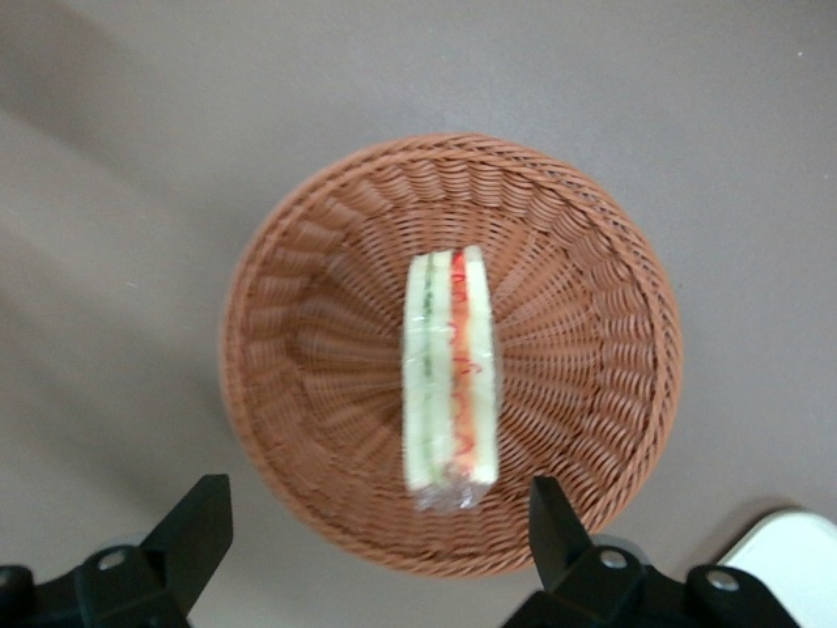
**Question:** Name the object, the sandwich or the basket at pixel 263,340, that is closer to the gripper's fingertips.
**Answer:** sandwich

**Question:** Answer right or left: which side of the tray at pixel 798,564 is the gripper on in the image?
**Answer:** left

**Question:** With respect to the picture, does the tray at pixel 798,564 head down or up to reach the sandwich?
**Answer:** up

